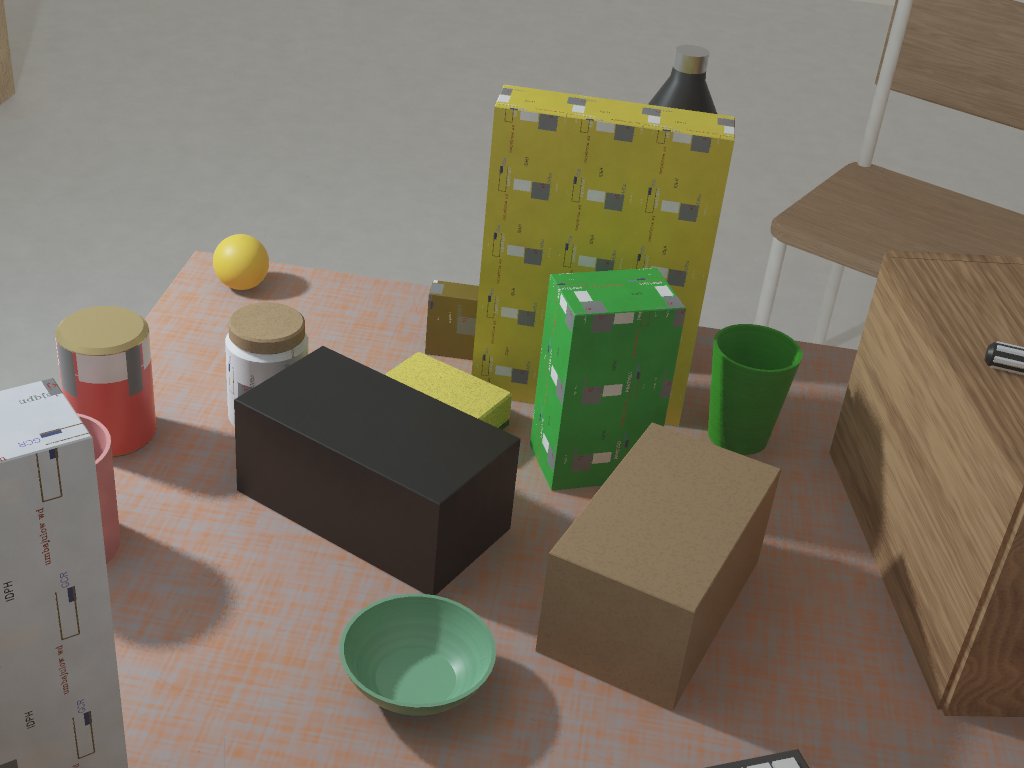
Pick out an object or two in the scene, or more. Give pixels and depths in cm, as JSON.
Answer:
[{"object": "ball", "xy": [241, 262], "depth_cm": 133.5}]

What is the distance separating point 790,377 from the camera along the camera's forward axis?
1163 millimetres

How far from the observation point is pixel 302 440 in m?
1.024

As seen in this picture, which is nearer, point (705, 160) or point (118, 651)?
point (118, 651)

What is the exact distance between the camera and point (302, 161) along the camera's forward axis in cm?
358.6

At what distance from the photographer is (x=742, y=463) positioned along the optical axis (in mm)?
1034

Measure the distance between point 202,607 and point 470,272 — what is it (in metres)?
2.220

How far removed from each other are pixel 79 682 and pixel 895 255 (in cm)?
72.4

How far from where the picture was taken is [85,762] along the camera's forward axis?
0.770 m

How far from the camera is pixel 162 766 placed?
0.865m

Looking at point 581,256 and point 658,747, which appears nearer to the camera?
point 658,747

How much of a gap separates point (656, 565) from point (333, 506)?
26.7cm

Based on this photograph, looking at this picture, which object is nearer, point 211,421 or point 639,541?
point 639,541

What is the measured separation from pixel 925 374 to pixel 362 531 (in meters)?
0.449

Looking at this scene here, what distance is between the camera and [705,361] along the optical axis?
1.337 meters

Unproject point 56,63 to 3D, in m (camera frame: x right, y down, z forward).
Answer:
(-1.371, -0.965, 4.000)

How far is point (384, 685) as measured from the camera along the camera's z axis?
935mm

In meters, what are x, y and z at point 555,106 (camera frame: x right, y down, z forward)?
(0.036, -0.230, 1.102)
